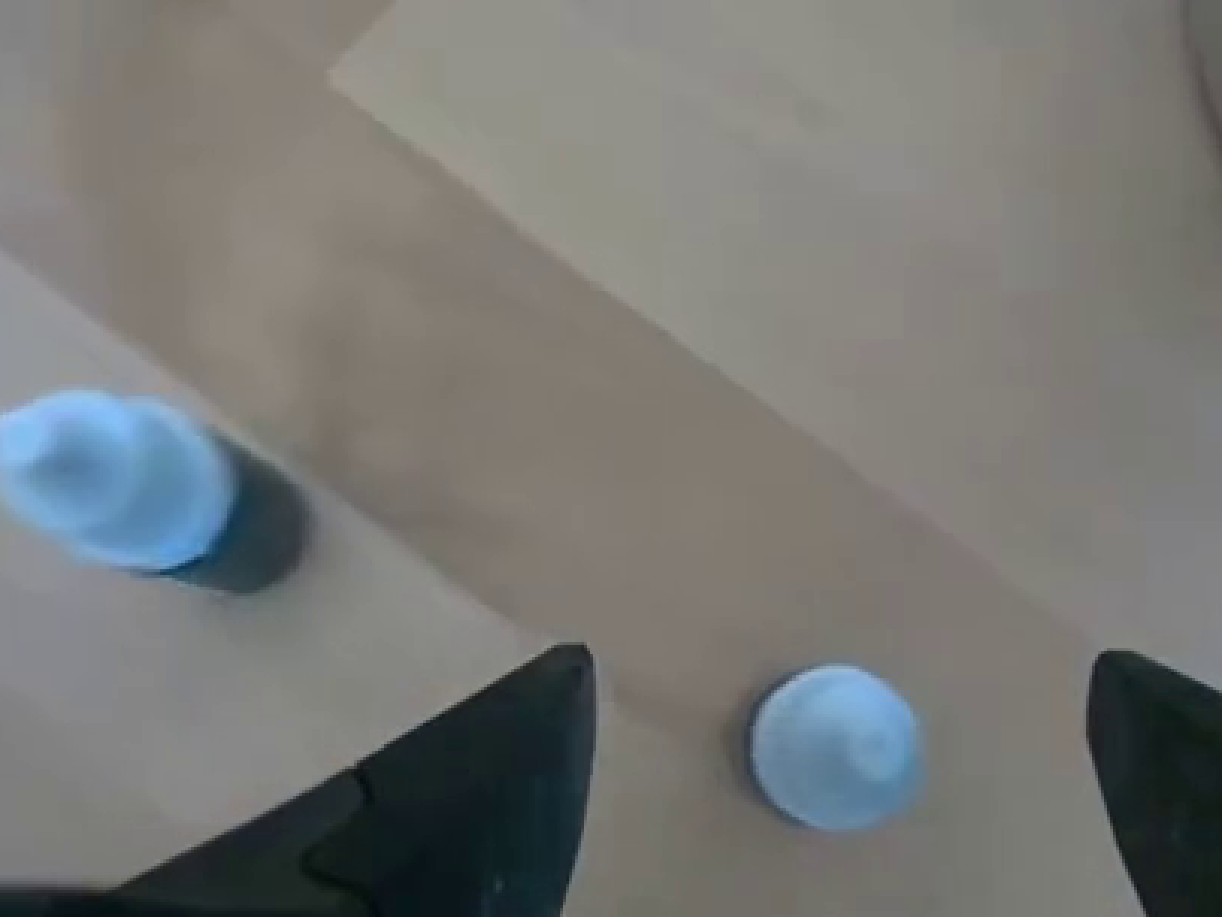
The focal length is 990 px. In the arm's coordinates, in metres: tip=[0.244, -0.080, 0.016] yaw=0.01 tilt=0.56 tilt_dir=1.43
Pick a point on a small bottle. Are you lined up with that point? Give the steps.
Small bottle: at (836, 746)
Spot straight below the gripper: (818, 716)
Error right in the picture ≈ 0.003 m
Error up in the picture ≈ -0.004 m
Picture right, in the arm's axes = (cos(yaw), sin(yaw)) = (cos(0.01), sin(0.01)) = (1.000, 0.010)
Picture up, in the arm's axes = (-sin(yaw), cos(yaw)) = (-0.010, 1.000)
Move = error right × picture right + error up × picture up = 0.003 × (1.000, 0.010) + (-0.004) × (-0.010, 1.000) = (0.003, -0.004) m
New position = tip + move = (0.244, -0.080) + (0.003, -0.004) = (0.247, -0.084) m
Distance to move = √(0.003² + (-0.004)²) = 0.005 m
Lined up (within 0.02 m)? 0.005 < 0.02, so yes
